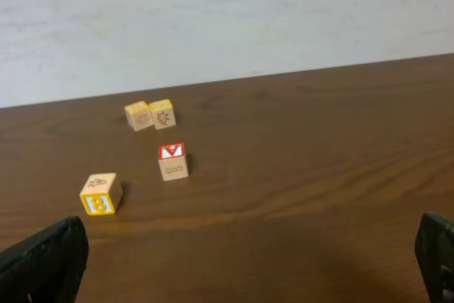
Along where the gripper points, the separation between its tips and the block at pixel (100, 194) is 19.9 cm.
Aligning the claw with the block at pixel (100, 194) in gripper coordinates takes 14.6 cm to the left and 13.3 cm down.
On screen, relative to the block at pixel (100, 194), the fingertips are lower.
